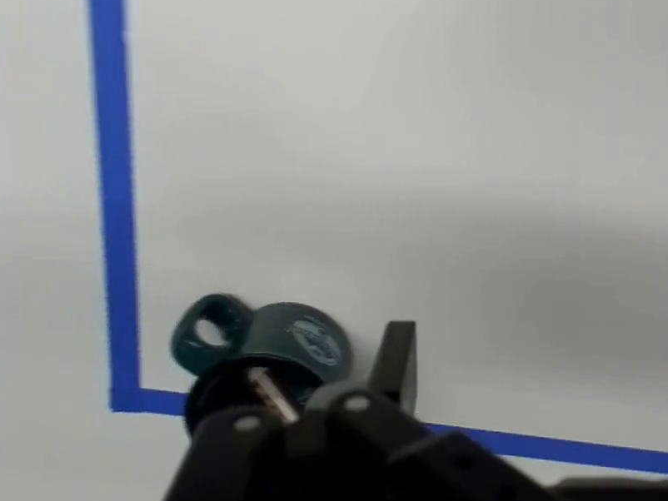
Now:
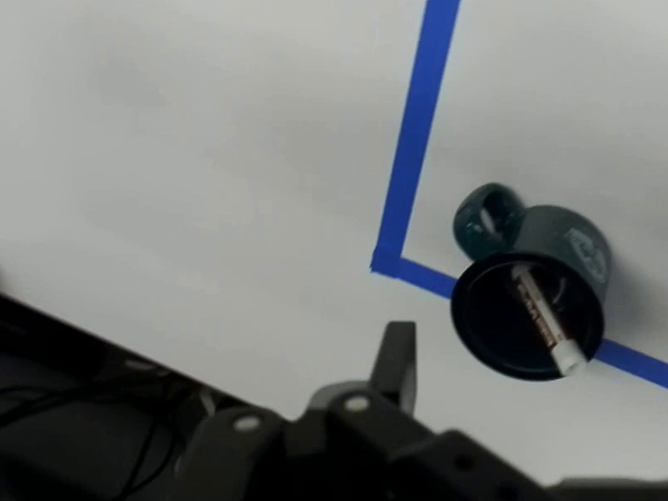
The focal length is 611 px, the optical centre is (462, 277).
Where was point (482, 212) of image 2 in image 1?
[200, 325]
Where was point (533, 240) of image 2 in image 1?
[254, 341]
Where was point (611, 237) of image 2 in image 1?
[344, 320]
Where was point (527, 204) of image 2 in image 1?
[254, 306]
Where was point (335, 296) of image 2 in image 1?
[76, 447]
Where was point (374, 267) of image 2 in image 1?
[114, 406]
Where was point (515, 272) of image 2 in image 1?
[252, 376]
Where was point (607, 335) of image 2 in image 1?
hidden
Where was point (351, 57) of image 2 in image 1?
[33, 199]
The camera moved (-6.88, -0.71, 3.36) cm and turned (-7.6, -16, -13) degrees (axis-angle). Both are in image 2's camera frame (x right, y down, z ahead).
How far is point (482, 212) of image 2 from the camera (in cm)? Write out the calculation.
Same point in image 1: (200, 325)
Lens distortion: small
Without the rotation = (200, 325) rotated by (7.6, 16, 13) degrees = (388, 206)
Shift in x = 388 - 482 = -94 px
Pixels from centre = 388 - 462 = -74 px
Depth = (focal length * move right - pixels from centre * move ahead) / shift = (611 * (-6.88) - (-74) * 3.36) / (-94) = (-4203.68 - (-248.64)) / (-94) = -3955.04 / (-94) = 42.1 cm
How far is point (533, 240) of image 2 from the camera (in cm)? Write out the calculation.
Same point in image 1: (254, 341)
Lens distortion: small
Without the rotation = (254, 341) rotated by (7.6, 16, 13) degrees = (432, 232)
Shift in x = 432 - 533 = -101 px
Pixels from centre = 432 - 462 = -30 px
Depth = (focal length * move right - pixels from centre * move ahead) / shift = (611 * (-6.88) - (-30) * 3.36) / (-101) = (-4203.68 - (-100.8)) / (-101) = -4102.88 / (-101) = 40.6 cm
